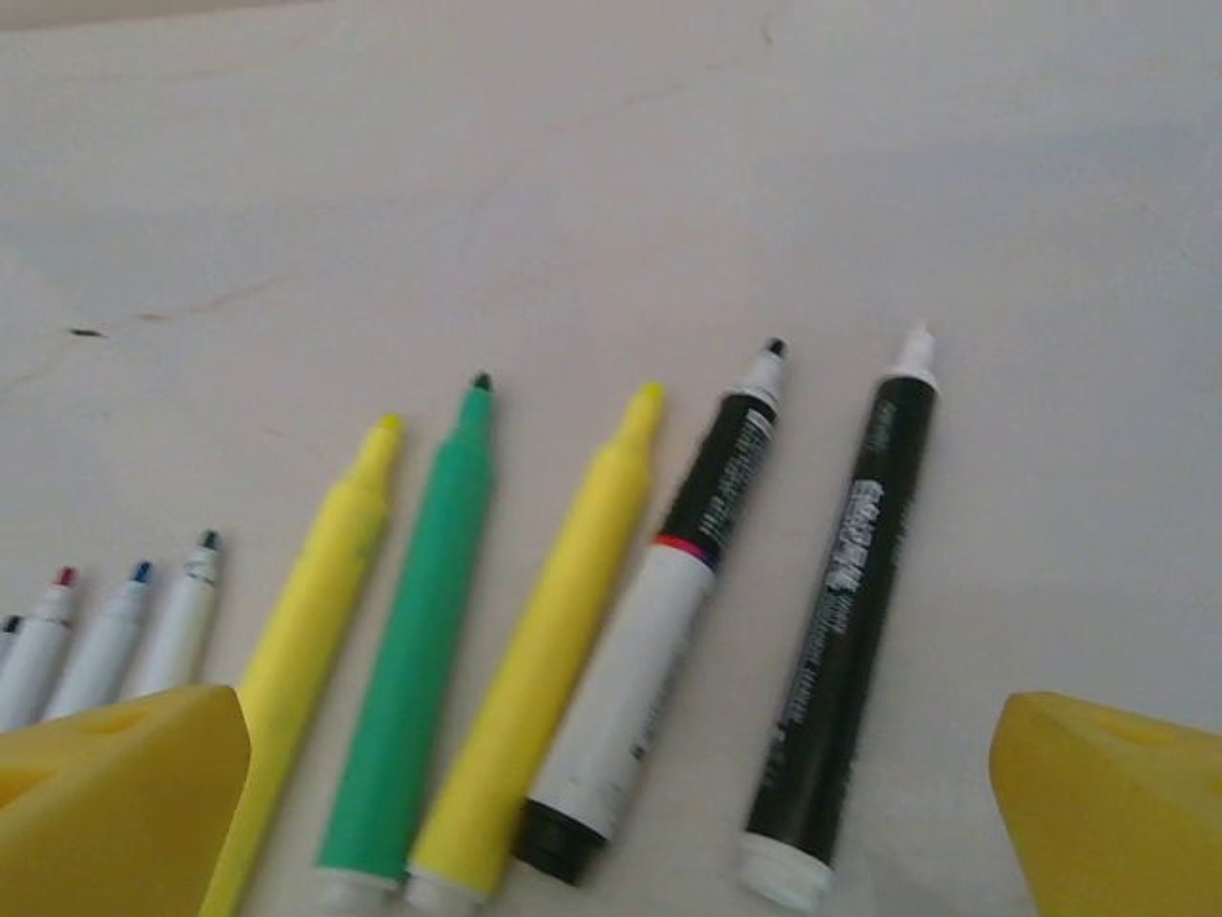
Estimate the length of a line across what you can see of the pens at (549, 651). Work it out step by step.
Actual size ~ 1.5 cm
Opposite edges: (514, 635), (584, 667)
Size in pixels = sqrt((584 - 514)**2 + (667 - 635)**2) = 77 px
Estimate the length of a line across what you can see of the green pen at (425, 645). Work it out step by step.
Actual size ~ 1.5 cm
Opposite edges: (384, 634), (455, 654)
Size in pixels = sqrt((455 - 384)**2 + (654 - 634)**2) = 74 px
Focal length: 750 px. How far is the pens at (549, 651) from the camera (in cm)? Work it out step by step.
Distance = focal length * actual size / size in pixels = 750 * 1.5 / 77 = 14.6 cm
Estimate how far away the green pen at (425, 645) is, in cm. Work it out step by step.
Distance = focal length * actual size / size in pixels = 750 * 1.5 / 74 = 15.2 cm
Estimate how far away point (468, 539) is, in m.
0.169
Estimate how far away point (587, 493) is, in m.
0.166
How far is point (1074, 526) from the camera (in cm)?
16.0
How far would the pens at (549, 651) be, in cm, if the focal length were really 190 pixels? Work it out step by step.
Distance = focal length * actual size / size in pixels = 190 * 1.5 / 77 = 3.7 cm
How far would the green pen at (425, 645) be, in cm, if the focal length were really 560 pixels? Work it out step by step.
Distance = focal length * actual size / size in pixels = 560 * 1.5 / 74 = 11.4 cm
